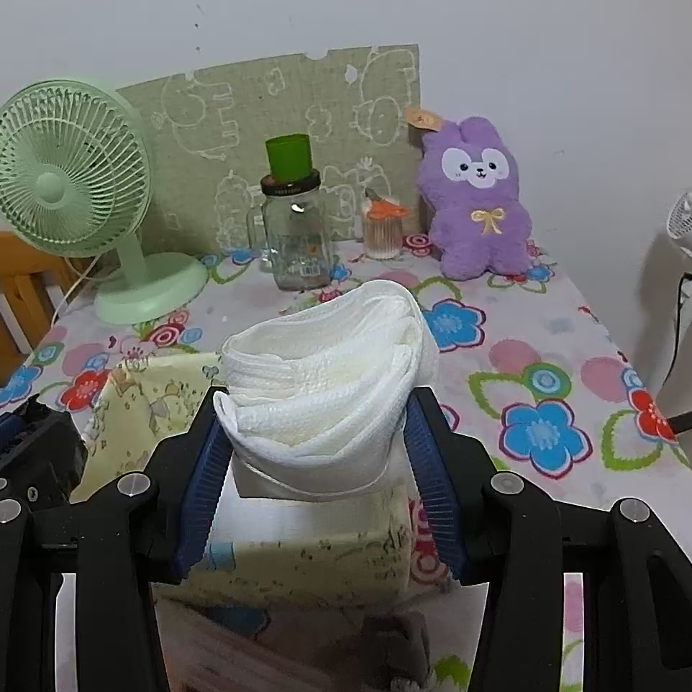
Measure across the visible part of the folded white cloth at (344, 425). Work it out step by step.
Real size ≈ 5.4 cm
Edges: (300, 312), (369, 490)
Size in the image = √((369 − 300)² + (490 − 312)²) = 191 px
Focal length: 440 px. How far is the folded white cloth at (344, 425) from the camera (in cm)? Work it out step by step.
Distance from the camera = focal length × real size / size in the image = 440 × 5.4 / 191 = 12.4 cm
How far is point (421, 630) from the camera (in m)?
0.166
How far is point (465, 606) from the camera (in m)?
0.209
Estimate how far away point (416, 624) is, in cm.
16.9
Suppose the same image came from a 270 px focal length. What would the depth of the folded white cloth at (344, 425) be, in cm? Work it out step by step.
Distance from the camera = focal length × real size / size in the image = 270 × 5.4 / 191 = 7.6 cm
